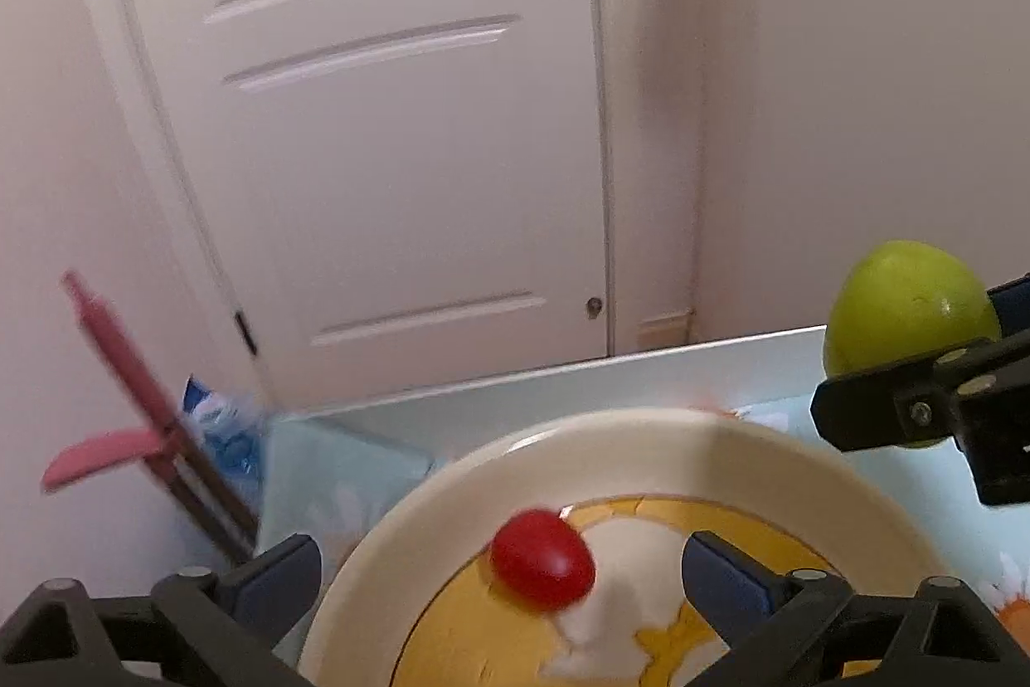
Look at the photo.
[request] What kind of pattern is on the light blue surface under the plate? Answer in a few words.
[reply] a flower pattern
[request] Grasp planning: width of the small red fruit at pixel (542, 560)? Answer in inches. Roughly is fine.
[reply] approx. 1 in
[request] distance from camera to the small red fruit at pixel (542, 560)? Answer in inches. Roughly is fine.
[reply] approx. 7 in
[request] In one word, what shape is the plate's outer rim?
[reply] Round
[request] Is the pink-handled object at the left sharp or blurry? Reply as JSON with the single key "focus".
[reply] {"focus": "blurry"}
